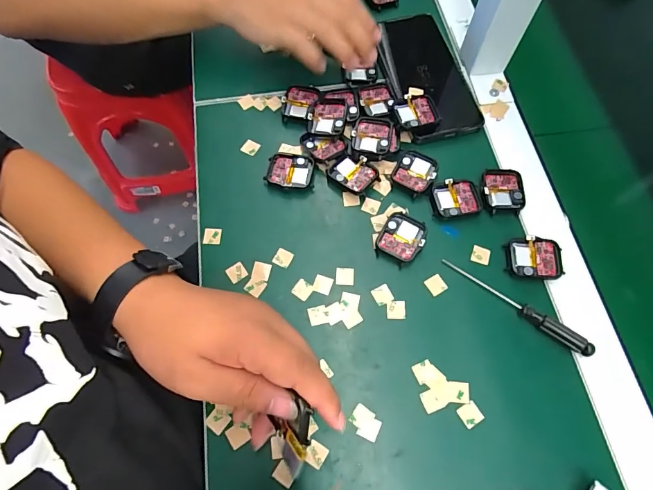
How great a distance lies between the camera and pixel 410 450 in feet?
0.97

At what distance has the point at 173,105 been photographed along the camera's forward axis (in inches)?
36.18

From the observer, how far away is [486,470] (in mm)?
287

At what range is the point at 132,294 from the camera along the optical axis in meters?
0.26

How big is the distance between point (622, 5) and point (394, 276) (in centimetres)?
140.2

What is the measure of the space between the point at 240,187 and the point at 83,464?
0.825 feet

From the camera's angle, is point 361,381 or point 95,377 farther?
point 361,381

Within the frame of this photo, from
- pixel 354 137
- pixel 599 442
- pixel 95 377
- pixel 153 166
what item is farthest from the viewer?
pixel 153 166

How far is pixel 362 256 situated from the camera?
0.35 m

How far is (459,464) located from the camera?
290mm

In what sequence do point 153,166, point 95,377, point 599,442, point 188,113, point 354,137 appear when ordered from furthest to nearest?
point 153,166 > point 188,113 > point 354,137 > point 599,442 > point 95,377

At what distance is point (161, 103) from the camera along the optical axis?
2.941 feet

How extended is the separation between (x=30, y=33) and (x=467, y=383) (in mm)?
570

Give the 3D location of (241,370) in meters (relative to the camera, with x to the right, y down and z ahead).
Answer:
(-0.052, 0.077, 0.242)

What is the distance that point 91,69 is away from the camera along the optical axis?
72.4 cm

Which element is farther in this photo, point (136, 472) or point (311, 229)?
point (311, 229)

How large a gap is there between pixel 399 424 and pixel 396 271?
123 mm

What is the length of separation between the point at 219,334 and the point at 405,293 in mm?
170

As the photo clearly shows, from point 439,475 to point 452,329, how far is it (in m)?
0.11

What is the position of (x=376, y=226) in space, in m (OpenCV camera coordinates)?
(0.046, -0.017, 0.367)

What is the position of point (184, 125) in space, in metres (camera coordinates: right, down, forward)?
(-0.344, -0.287, 0.955)

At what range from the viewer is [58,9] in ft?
1.35

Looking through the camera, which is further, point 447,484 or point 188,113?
point 188,113
